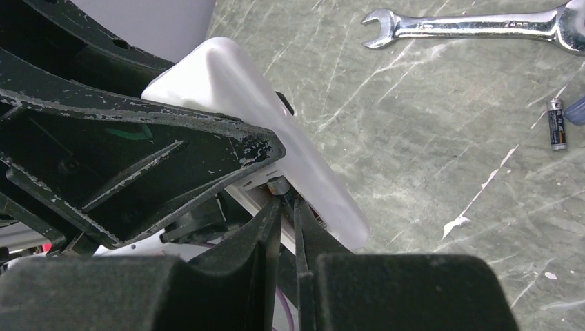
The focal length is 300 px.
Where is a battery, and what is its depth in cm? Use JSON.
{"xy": [555, 103], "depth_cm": 24.6}
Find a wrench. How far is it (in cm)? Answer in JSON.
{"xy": [555, 25], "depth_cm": 24.3}
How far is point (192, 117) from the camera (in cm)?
10.5
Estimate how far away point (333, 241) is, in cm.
8.8
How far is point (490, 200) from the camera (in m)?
0.287
